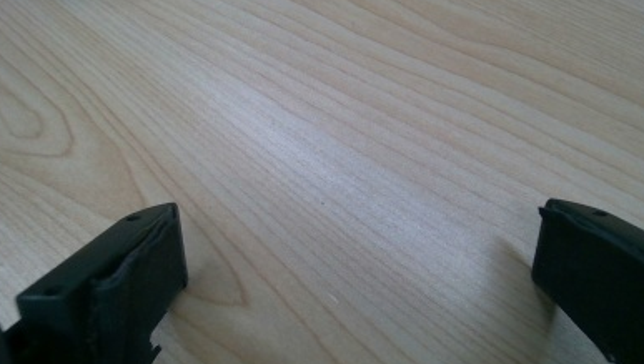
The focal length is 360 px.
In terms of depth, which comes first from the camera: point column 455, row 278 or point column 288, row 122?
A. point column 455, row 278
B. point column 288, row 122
A
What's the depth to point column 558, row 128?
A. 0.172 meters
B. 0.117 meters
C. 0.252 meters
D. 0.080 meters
B
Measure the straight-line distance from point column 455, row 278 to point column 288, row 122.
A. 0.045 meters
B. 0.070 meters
B
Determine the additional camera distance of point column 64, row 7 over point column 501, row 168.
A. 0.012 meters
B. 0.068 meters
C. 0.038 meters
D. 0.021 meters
C
